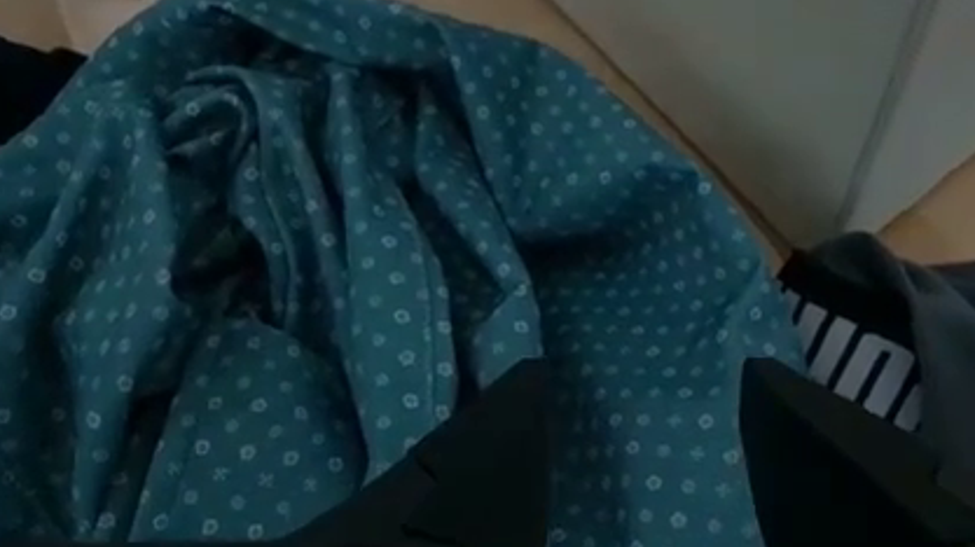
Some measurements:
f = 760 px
[request] Is the gripper lined up with the cloth at (288,300) to within 5 cm? Answer yes or no.
[reply] no
[request] Please estimate how far the cloth at (288,300) lies ahead of the gripper tips along its pointing axis. Report lengths in cm.
[reply] 9.7 cm
